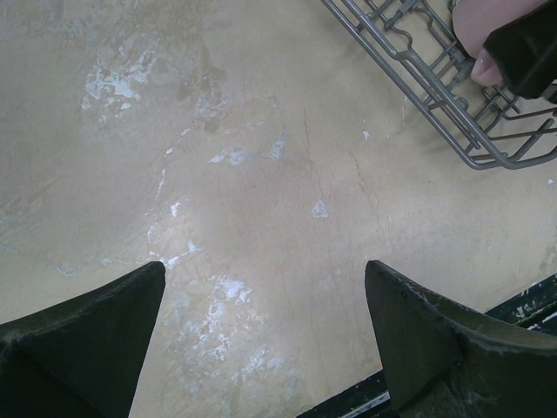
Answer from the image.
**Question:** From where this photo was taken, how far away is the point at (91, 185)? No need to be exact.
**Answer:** 29 cm

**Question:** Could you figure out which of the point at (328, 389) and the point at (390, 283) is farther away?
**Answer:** the point at (328, 389)

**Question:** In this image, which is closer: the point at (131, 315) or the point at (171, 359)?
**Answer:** the point at (131, 315)

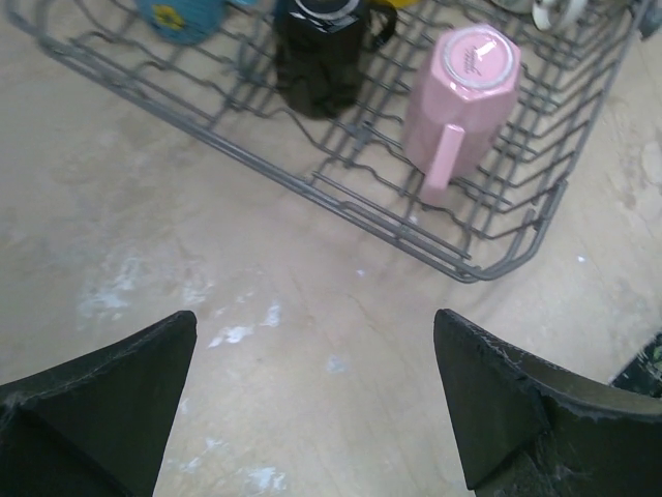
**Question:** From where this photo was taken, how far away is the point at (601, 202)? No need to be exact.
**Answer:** 39 cm

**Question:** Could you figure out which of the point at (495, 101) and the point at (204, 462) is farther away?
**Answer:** the point at (204, 462)

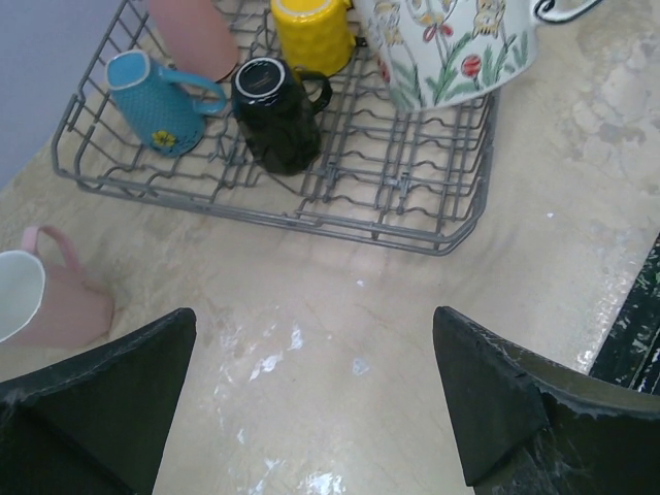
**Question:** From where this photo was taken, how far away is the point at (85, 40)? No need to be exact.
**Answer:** 53 cm

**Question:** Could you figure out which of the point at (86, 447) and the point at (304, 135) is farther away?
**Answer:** the point at (304, 135)

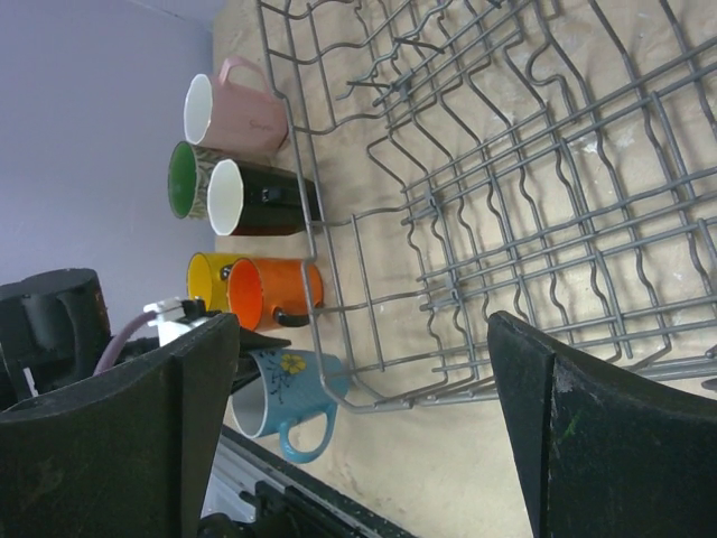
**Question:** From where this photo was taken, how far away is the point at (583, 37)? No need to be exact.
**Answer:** 30 cm

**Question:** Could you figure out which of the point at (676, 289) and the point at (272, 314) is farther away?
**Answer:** the point at (272, 314)

